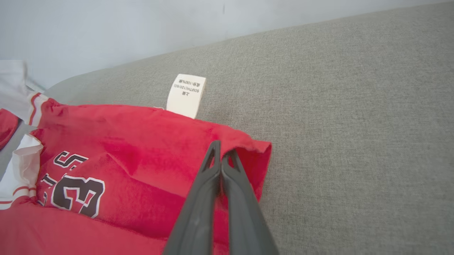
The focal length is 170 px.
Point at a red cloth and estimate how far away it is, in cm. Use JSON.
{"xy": [123, 152], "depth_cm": 17.9}
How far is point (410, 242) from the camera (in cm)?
8.9
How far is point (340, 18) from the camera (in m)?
0.231
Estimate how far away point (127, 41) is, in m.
0.502
